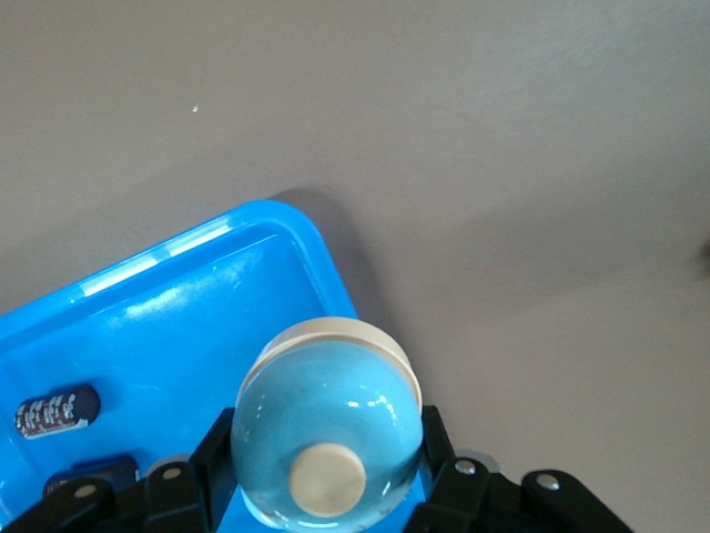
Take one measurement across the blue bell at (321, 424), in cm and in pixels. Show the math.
Physical size ≈ 5.6 cm
Edges: (232, 424), (422, 424)
Size in pixels = 422 - 232 = 190 px
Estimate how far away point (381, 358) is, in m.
0.133
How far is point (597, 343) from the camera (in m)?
0.278
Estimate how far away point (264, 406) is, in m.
0.119
